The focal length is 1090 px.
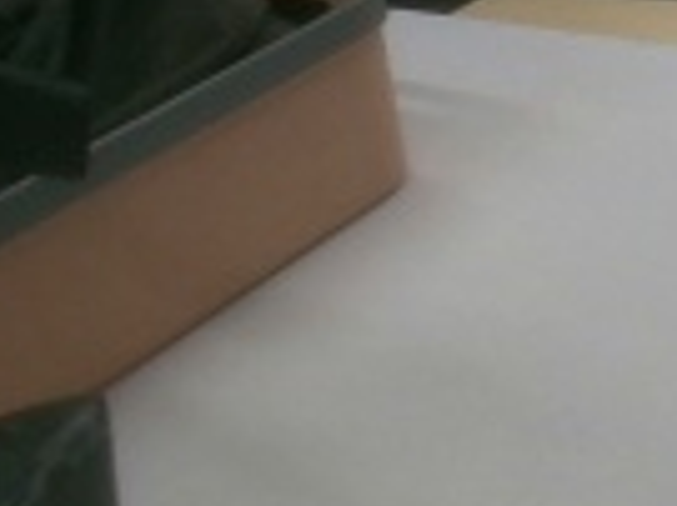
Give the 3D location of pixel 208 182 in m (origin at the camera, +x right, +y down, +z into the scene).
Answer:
(-0.049, -0.026, 0.430)

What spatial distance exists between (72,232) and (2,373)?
5.6 cm

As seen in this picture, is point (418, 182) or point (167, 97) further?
point (418, 182)

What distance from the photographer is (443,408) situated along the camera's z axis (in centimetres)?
35.8

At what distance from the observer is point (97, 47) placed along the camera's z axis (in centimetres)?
44.3

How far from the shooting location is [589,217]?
0.436 metres

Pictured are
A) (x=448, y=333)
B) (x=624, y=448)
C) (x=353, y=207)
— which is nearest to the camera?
(x=624, y=448)

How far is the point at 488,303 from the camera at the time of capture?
1.325ft

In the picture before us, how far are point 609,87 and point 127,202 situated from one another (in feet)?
0.826

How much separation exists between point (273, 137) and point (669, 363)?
0.185 metres

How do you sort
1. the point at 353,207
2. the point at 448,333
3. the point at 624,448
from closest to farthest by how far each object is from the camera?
the point at 624,448, the point at 448,333, the point at 353,207

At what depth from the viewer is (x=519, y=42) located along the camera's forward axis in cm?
61.7

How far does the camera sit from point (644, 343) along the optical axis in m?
0.359

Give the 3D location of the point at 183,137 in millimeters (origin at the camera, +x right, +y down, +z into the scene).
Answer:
(-56, -41, 415)

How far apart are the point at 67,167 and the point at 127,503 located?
129mm

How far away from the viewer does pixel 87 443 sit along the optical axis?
0.089 m

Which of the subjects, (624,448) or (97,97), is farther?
(97,97)

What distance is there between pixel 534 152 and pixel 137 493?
0.241m

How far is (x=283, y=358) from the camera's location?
0.409 meters

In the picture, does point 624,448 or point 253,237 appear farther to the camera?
point 253,237

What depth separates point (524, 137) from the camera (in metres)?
0.513

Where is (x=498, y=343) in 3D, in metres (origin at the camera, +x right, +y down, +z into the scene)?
(0.057, 0.032, 0.382)

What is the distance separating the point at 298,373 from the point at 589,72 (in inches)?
9.92
